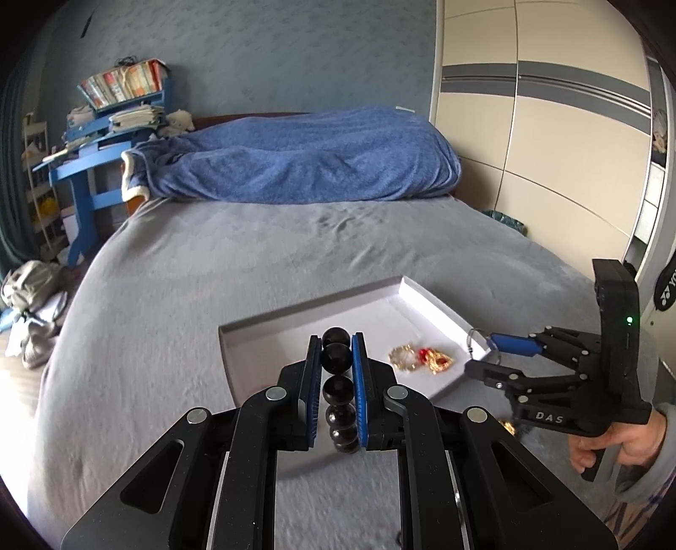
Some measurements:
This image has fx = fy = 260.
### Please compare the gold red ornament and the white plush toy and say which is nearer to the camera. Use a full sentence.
The gold red ornament and the white plush toy differ in depth, and the closer of them is the gold red ornament.

